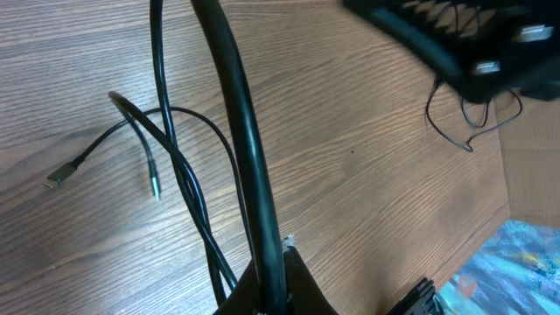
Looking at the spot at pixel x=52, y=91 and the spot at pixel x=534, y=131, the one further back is the spot at pixel x=534, y=131.
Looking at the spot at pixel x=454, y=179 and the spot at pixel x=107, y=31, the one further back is the spot at pixel x=454, y=179.
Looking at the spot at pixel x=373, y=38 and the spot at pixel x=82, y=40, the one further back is the spot at pixel x=373, y=38.
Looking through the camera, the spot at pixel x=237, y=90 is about 6.1 centimeters away.
